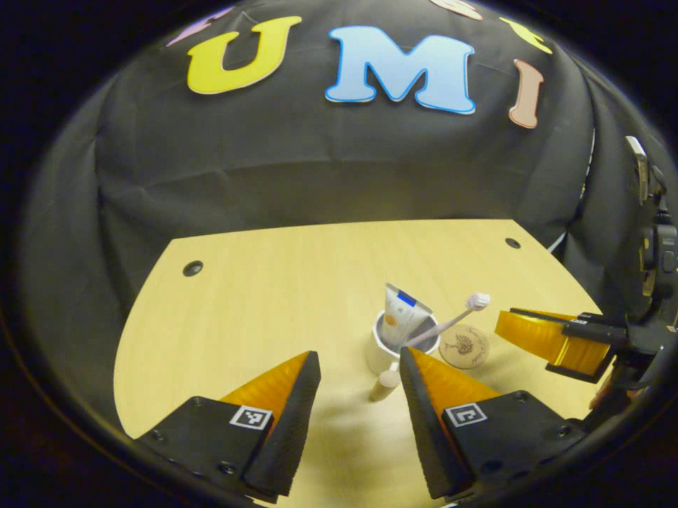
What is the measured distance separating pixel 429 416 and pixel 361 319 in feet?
1.189

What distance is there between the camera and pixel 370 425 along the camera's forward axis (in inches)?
9.34

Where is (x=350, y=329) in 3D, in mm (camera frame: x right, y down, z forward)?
(20, 160, 397)

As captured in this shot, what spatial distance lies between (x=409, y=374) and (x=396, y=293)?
0.384ft

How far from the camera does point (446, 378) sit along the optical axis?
8.9 centimetres

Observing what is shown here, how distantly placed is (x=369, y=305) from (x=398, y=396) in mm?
217

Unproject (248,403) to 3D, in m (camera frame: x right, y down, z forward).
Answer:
(-0.042, 0.075, 0.073)

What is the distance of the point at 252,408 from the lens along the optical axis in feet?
0.213

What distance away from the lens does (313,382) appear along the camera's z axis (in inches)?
4.53

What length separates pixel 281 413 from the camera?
68 millimetres

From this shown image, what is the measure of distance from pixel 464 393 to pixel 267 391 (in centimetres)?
9.3

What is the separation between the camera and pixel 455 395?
0.237ft

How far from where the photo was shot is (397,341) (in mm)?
238

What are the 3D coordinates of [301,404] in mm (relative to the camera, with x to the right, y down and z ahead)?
(-20, 80, 82)

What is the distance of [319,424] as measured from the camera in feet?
0.791

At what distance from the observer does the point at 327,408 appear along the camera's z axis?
0.264m
